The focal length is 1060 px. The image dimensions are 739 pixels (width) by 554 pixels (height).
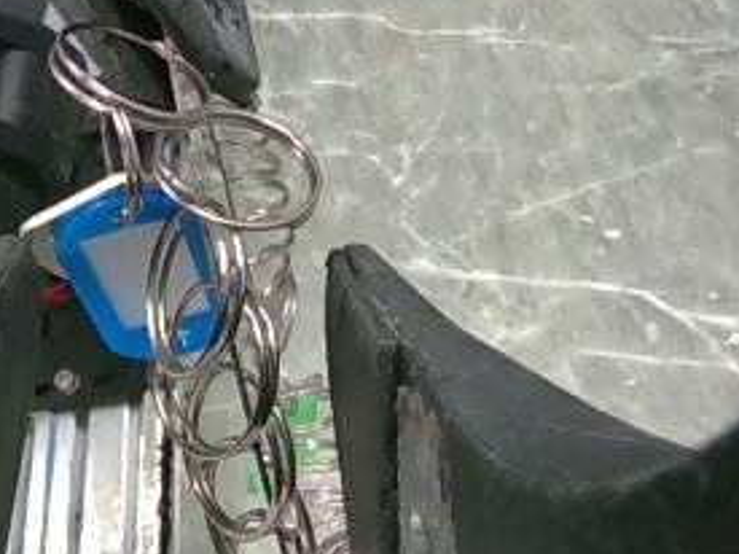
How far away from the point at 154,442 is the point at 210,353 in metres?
0.389

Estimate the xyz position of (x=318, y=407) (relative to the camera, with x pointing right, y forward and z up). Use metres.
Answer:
(-0.024, 0.493, -0.058)

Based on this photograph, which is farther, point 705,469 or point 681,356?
point 681,356

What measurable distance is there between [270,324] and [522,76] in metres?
0.425

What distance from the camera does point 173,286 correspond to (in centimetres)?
14.2

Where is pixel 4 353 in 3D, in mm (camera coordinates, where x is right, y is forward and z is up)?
(-43, 124, -9)

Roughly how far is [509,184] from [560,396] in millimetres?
426

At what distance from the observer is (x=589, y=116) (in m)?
0.514

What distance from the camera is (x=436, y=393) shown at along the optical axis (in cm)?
9.0

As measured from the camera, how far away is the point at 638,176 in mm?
496

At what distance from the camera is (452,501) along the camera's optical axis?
71 mm

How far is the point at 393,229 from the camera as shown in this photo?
1.704ft

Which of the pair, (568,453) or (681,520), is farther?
(568,453)

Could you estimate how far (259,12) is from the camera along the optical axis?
603mm

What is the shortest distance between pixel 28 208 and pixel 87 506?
0.148 m

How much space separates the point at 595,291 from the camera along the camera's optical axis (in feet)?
1.575
